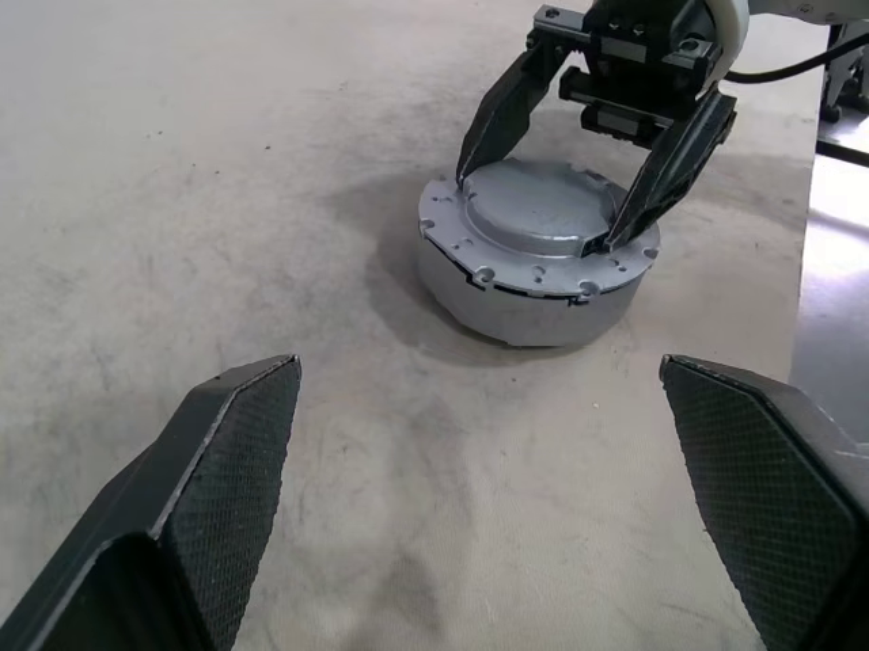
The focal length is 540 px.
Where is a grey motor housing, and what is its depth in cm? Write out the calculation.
Location: (505, 238)
Edges: (418, 252), (657, 252)
Size in pixels = 657 - 418 = 239 px
Real size ~ 8.8 cm
Depth = focal length * real size / size in pixels = 540 * 8.8 / 239 = 19.9 cm
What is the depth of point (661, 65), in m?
0.195
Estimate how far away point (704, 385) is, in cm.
8.9
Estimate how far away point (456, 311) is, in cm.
19.8
